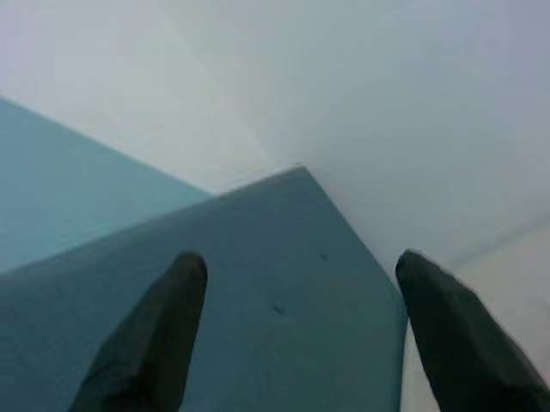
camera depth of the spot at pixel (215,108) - 82cm
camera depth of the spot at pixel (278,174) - 81cm
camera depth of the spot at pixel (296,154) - 90cm
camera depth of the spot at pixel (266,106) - 88cm
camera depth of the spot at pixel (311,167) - 90cm
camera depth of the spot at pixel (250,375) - 41cm
